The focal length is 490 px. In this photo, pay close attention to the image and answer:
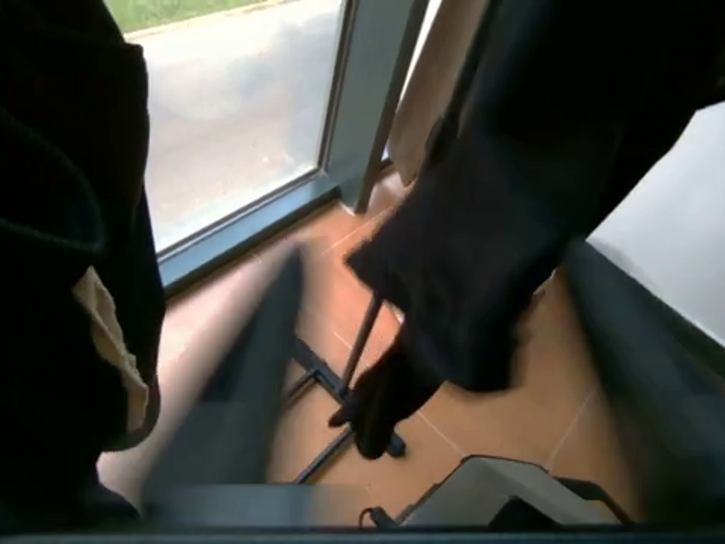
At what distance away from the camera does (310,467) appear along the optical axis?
3.598ft

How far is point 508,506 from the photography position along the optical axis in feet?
2.830

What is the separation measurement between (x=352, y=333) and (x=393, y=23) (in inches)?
30.34

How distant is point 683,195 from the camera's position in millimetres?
1278

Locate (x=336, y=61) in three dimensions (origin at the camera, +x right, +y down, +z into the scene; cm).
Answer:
(-6.8, -55.6, 129.0)

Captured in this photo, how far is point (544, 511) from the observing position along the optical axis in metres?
0.855

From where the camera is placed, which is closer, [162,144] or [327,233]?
[162,144]

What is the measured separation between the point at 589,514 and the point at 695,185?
92.4 cm

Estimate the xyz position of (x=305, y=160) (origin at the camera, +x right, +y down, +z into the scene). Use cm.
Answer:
(-17.3, -34.6, 153.5)

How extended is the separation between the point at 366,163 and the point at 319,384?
0.647 metres

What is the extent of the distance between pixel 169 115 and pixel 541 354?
1.163 meters

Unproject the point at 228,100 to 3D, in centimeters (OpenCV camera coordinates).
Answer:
(-31.1, -40.3, 116.6)

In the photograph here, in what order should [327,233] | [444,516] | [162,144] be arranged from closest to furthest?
[444,516]
[162,144]
[327,233]

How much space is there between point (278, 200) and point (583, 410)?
107.9cm

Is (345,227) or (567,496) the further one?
(345,227)

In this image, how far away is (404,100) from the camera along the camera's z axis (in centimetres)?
142.8

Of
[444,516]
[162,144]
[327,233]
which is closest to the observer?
[444,516]

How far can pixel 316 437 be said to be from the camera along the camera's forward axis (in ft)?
3.746

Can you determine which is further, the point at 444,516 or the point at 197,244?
the point at 197,244

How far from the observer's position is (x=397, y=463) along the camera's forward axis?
1154 mm

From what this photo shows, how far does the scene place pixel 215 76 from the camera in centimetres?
109.6

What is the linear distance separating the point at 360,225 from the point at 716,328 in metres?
1.155

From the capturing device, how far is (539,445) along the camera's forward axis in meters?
1.246
